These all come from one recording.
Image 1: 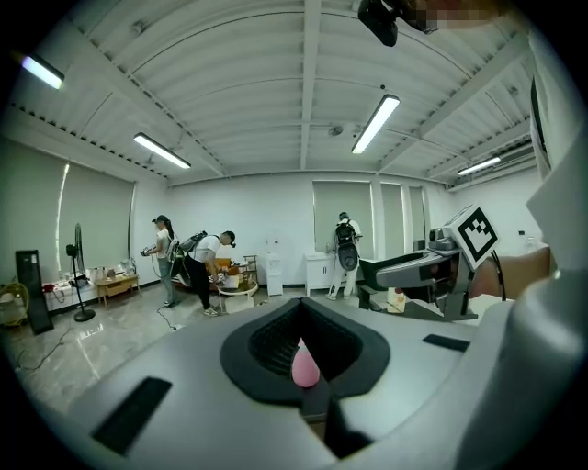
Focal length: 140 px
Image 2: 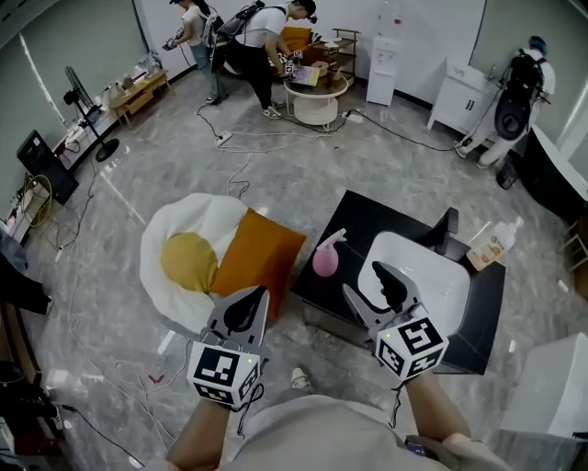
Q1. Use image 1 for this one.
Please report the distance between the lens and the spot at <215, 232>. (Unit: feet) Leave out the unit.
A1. 10.0

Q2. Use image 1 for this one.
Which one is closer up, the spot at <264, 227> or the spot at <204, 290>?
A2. spot at <204, 290>

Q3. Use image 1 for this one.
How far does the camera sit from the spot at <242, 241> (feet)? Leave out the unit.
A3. 10.0

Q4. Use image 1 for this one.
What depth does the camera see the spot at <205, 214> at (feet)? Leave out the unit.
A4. 10.0

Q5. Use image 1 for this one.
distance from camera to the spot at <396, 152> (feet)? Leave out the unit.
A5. 7.1

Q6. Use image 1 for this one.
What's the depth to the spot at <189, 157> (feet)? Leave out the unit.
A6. 7.3

